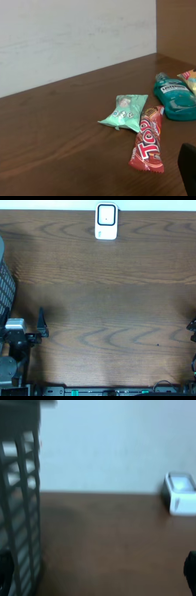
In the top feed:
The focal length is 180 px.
What is the Euclidean distance from the gripper fingertips to the red glossy candy bar located at x=147, y=140? About 0.232 m
Q: lateral offset of the translucent blue mouthwash bottle located at x=177, y=98 from the end effector's fingertips. Right 0.188 m
How far do I need to slide sideways to line up with the pale green crinkled pouch located at x=124, y=113? Right 0.076 m
